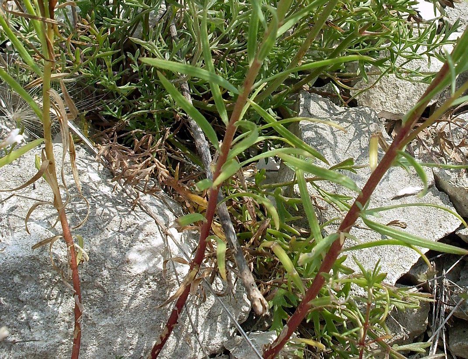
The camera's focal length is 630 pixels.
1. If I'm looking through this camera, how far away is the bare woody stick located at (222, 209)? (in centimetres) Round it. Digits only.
33
